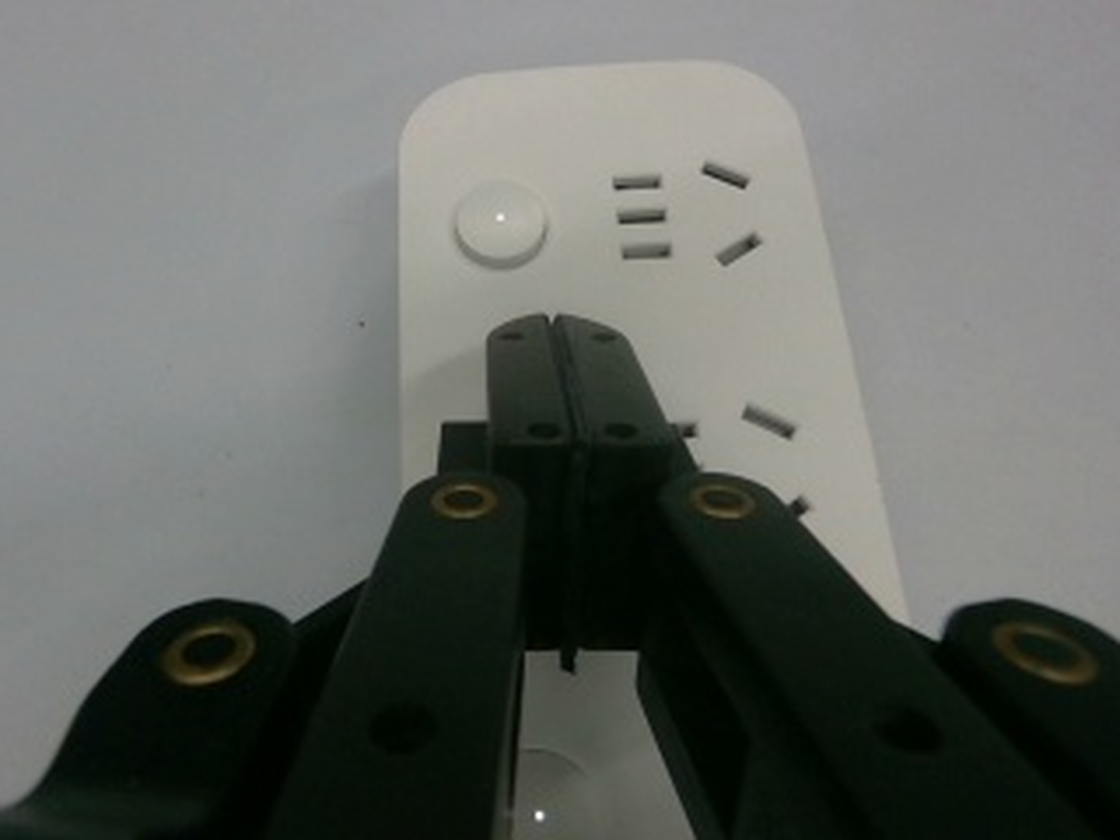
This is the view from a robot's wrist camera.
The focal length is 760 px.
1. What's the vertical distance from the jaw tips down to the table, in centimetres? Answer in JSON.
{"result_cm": 3.9}
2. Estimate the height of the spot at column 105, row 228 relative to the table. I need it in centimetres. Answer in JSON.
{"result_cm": 0.0}
